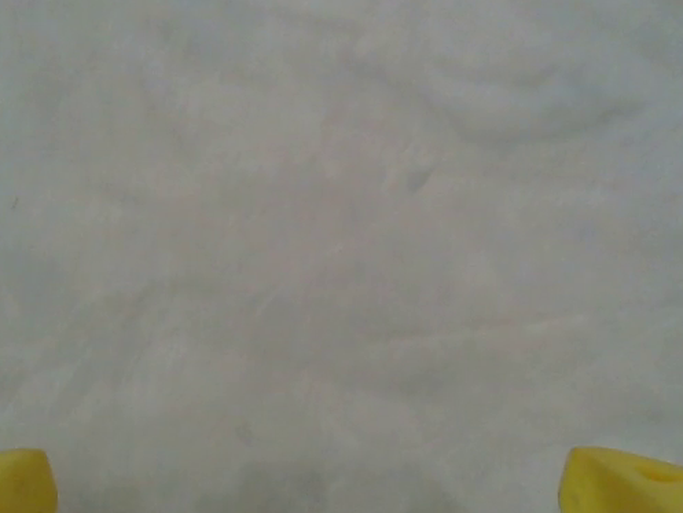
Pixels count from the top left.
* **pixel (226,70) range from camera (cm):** 17.4
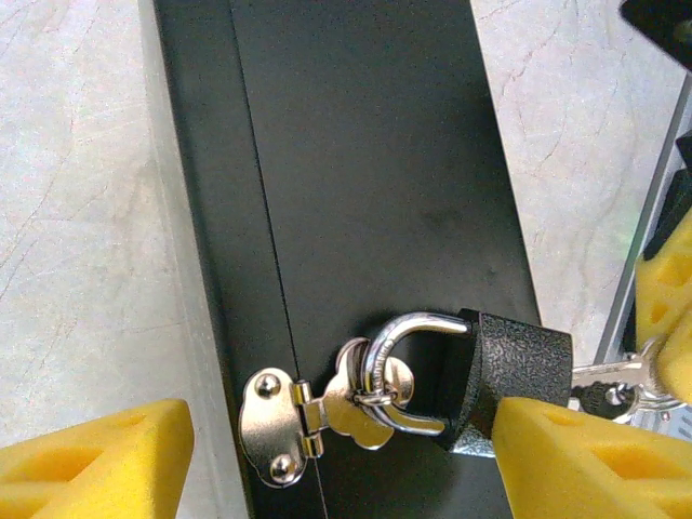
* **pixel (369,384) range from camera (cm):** 8.8
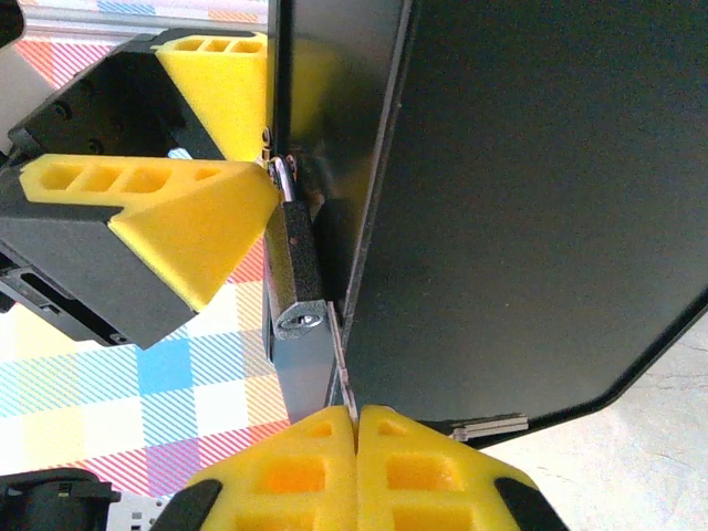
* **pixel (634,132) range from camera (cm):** 9.0
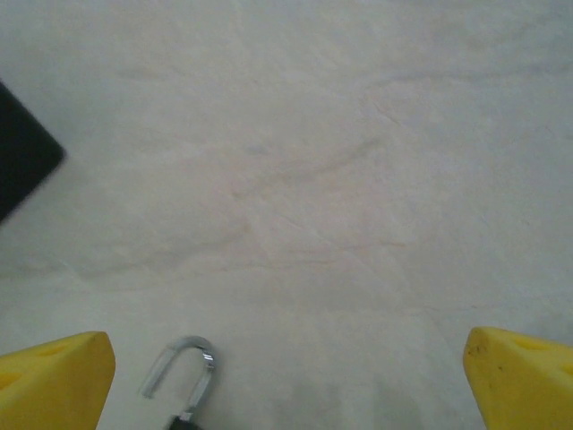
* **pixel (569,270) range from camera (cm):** 16.9
